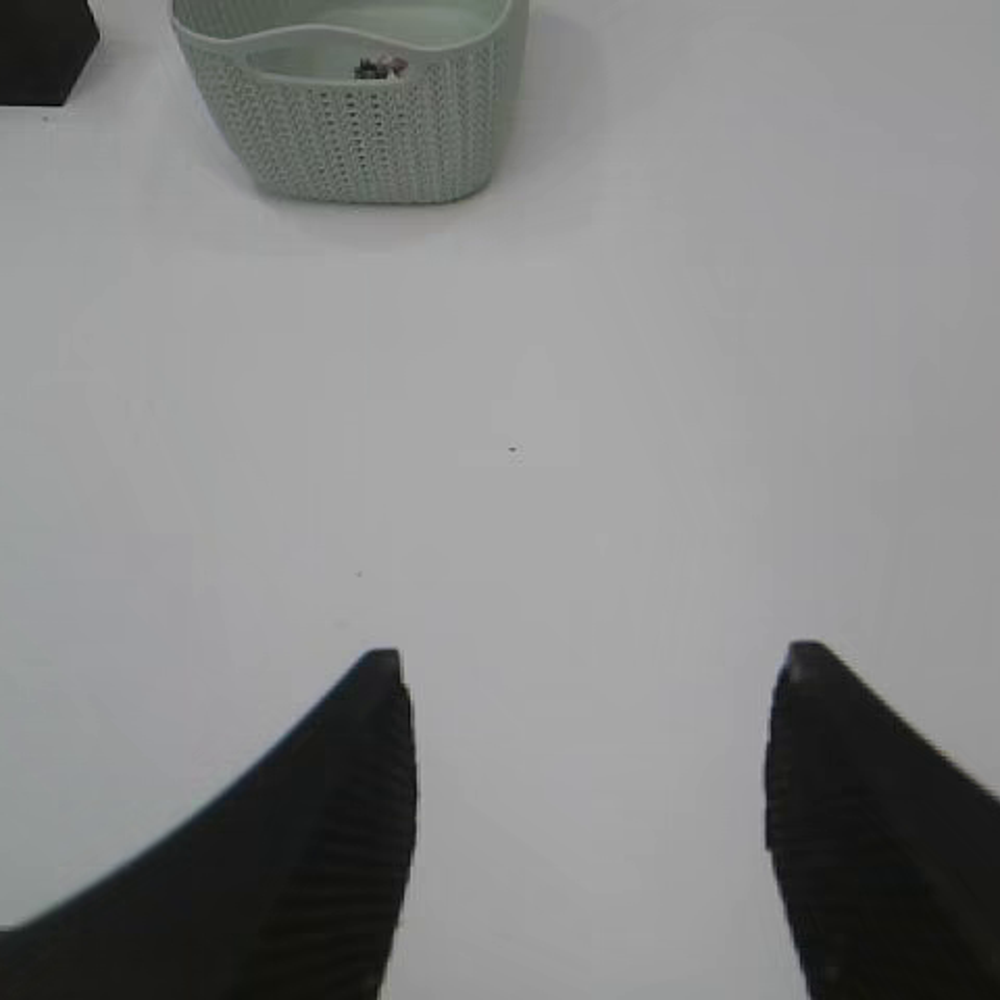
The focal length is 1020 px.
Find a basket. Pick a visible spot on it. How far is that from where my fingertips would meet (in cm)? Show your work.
Where the fingertips would meet: pixel (586, 674), depth ≈ 12.1 cm
Basket: pixel (355, 92), depth ≈ 44.0 cm
Ahead = object depth - fingertip depth = 44.0 - 12.1 = 31.9 cm
Right of the fingertips ≈ -10.2 cm
Down from the fingertips ≈ -18.3 cm
Total distance = sqrt(ahead^2 + right^2 + down^2) = sqrt(31.9^2 + (-10.2)^2 + (-18.3)^2) = 38.2 cm
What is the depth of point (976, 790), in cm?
8.6
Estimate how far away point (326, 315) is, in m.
0.460
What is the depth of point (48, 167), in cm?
51.2
